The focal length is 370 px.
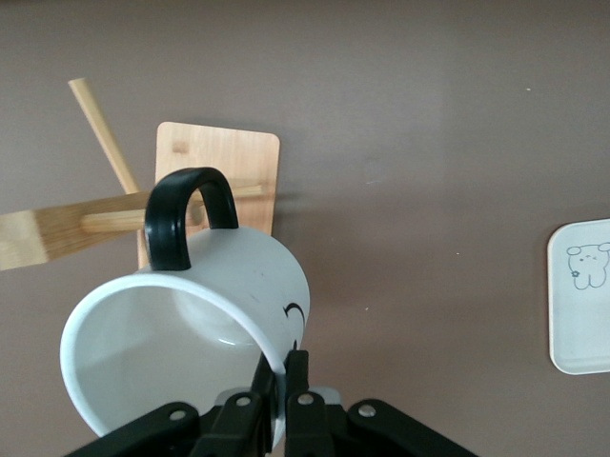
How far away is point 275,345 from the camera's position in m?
0.140

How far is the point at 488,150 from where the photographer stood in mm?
472

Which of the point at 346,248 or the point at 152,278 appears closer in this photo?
the point at 152,278

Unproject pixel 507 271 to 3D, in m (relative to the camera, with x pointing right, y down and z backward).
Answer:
(0.272, 0.053, -0.500)

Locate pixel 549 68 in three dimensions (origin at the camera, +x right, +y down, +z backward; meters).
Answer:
(0.298, -0.204, -0.452)

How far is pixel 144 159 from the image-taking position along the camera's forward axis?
0.490 meters

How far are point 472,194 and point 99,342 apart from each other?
45.7cm

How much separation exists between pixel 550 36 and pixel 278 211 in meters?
0.399

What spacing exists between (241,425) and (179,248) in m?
0.064

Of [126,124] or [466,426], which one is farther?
[466,426]

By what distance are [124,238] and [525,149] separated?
0.549m

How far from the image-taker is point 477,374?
0.530 m

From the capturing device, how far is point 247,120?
476mm

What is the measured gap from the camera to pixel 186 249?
0.138 m

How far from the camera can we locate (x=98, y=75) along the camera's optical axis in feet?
1.551

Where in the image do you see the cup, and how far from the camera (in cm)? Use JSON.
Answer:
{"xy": [191, 324], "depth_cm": 22.5}

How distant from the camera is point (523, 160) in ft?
1.551

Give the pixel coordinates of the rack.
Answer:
(219,161)

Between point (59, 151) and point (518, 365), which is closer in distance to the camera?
point (59, 151)
